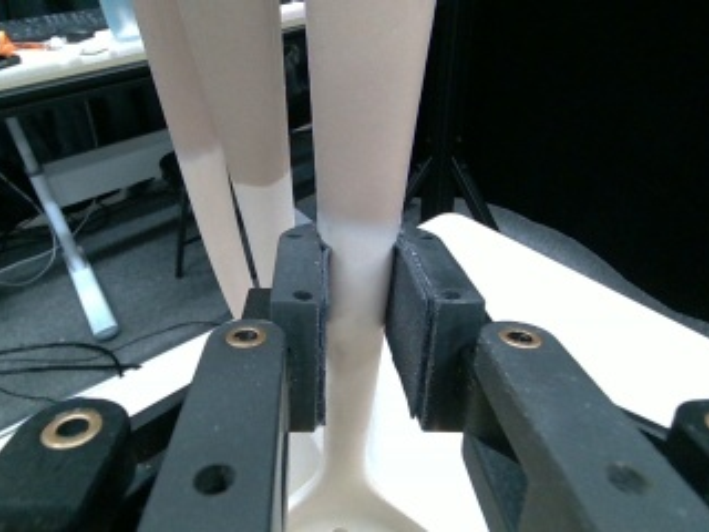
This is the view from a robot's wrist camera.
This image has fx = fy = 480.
Prompt: How far do you reckon the spoon handle near (364, 134) is from the point at (459, 253) (cm)? Round it. Number only.
Response: 53

Prompt: Guess how far the spoon handle near (364, 134) is from the lens. (Unit: cm) Round it. Number only.
Response: 8

Prompt: Not the pixel distance, the real one: how far is the point at (45, 21) from the point at (397, 258) (cm)? Round it. Number only.
Response: 150

Prompt: Who's closer to the camera, the point at (683, 289) or the point at (342, 178)?
Response: point at (342, 178)

Prompt: What is the depth value of the point at (388, 151) (cm)? Round it. Number only.
Response: 9

Prompt: In this image, is the point at (45, 21) over 180 centimetres away from the camera? (yes/no)
Response: no

